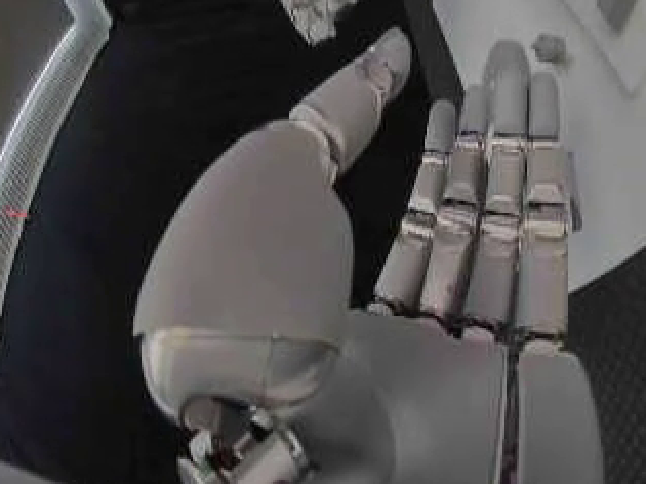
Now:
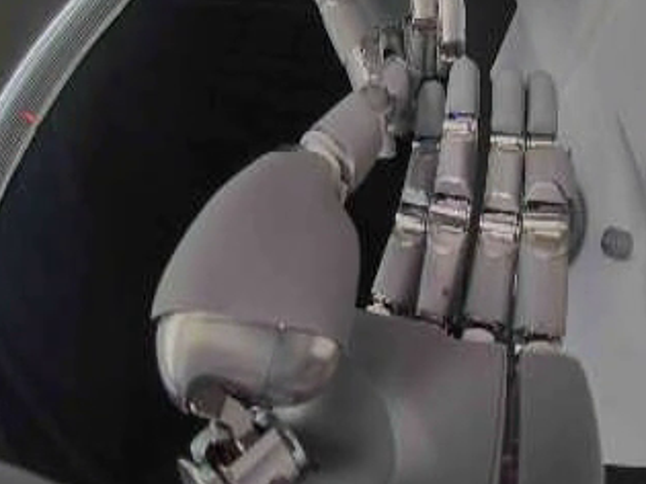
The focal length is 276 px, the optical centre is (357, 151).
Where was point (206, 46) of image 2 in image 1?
[170, 88]
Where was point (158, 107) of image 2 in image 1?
[137, 160]
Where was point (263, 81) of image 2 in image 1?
[231, 101]
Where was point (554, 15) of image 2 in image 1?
out of view
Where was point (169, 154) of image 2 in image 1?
[155, 200]
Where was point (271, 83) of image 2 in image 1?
[239, 101]
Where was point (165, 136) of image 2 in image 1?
[148, 185]
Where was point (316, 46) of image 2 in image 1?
[275, 53]
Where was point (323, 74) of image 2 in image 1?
[286, 77]
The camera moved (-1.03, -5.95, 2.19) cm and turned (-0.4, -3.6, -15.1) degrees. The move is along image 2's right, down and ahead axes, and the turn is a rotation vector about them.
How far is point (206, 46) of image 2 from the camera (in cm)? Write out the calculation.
Match in image 1: (170, 88)
Lens distortion: too large to triangulate
Estimated depth ≈ 105.8 cm
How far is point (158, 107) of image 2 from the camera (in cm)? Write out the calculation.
Match in image 1: (137, 160)
Lens distortion: too large to triangulate
Estimated depth ≈ 90.8 cm
